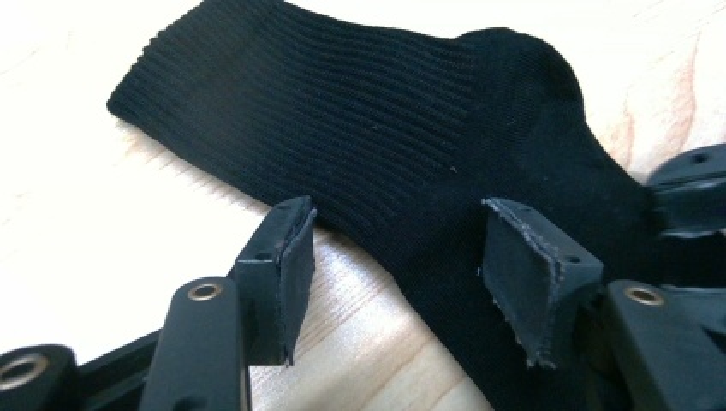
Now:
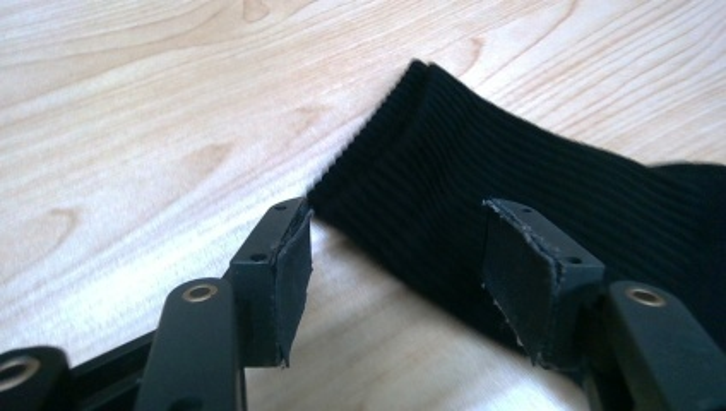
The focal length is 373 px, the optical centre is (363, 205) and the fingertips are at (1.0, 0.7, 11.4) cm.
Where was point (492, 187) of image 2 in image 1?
[286, 187]
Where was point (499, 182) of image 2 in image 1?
[315, 176]
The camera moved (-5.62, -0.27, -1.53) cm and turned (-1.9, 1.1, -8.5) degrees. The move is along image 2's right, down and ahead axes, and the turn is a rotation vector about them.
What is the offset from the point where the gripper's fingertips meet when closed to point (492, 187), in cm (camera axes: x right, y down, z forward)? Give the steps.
In image 1: (286, 187)
Lens distortion: small
With the camera's turn undone = (286, 187) rotated by (1.9, -1.1, 8.5) degrees = (283, 163)
Shift in x = 283 − 492 = -209 px
Pixels from centre = 283 − 363 = -80 px
Depth = (focal length × move right − pixels from centre × move ahead) ÷ shift = (373 × (-5.62) − (-80) × (-1.53)) ÷ (-209) = (-2096.26 − 122.4) ÷ (-209) = -2218.66 ÷ (-209) = 10.6 cm
Right of the camera = (x − centre x) × depth ÷ focal length = (492 − 363) × 10.6 ÷ 373 = 3.7 cm
Down from the camera = (y − centre y) × depth ÷ focal length = (187 − 205) × 10.6 ÷ 373 = -0.5 cm
Offset = (right, down, depth) − fingertips = (3.7, -0.5, 10.6) − (1.0, 0.7, 11.4) = (2.7, -1.2, -0.8) cm
Between the fingers? maybe
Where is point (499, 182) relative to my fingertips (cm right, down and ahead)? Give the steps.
In image 1: (315, 176)
Lens distortion: small
With the camera's turn undone = (315, 176) rotated by (1.9, -1.1, 8.5) degrees = (313, 156)
Shift in x = 313 − 499 = -186 px
Pixels from centre = 313 − 363 = -50 px
Depth = (focal length × move right − pixels from centre × move ahead) ÷ shift = (373 × (-5.62) − (-50) × (-1.53)) ÷ (-186) = (-2096.26 − 76.5) ÷ (-186) = -2172.76 ÷ (-186) = 11.7 cm
Right of the camera = (x − centre x) × depth ÷ focal length = (499 − 363) × 11.7 ÷ 373 = 4.3 cm
Down from the camera = (y − centre y) × depth ÷ focal length = (182 − 205) × 11.7 ÷ 373 = -0.7 cm
Offset = (right, down, depth) − fingertips = (4.3, -0.7, 11.7) − (1.0, 0.7, 11.4) = (3.3, -1.4, 0.3) cm
Between the fingers? maybe
